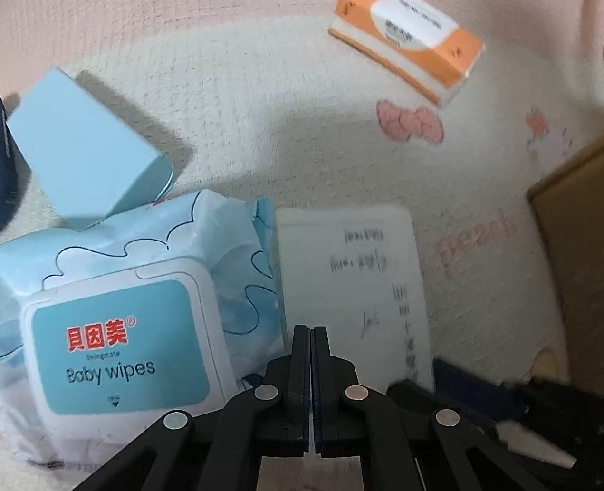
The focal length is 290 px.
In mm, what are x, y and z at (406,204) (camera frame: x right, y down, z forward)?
(71, -29, 191)

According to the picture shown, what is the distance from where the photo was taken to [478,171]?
211mm

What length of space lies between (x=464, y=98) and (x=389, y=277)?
210 millimetres

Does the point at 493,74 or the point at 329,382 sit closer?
the point at 329,382

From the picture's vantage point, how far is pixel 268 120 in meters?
0.19

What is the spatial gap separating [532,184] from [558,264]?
8.7 centimetres

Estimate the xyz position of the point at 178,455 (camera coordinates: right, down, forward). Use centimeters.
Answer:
(-3.1, 5.1, 5.3)

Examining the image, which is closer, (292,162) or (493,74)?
(292,162)

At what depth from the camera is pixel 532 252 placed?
201 millimetres

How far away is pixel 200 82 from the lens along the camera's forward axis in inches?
7.54

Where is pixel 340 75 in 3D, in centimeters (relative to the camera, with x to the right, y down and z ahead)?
(3.1, -14.3, 21.5)

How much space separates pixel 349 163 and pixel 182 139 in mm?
116

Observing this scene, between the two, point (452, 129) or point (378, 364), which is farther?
point (452, 129)

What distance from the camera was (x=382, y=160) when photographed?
0.647 ft

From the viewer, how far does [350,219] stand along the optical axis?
7.09 inches

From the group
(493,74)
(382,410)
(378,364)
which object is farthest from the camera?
(493,74)

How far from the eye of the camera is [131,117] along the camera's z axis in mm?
177

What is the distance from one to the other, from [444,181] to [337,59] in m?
0.14

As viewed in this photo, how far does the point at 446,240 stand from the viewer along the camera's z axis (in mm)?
189

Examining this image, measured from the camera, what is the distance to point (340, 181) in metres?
0.19

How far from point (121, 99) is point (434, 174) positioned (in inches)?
9.95

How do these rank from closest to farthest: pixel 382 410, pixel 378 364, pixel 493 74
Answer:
pixel 382 410
pixel 378 364
pixel 493 74

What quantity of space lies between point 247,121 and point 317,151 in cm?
5.4
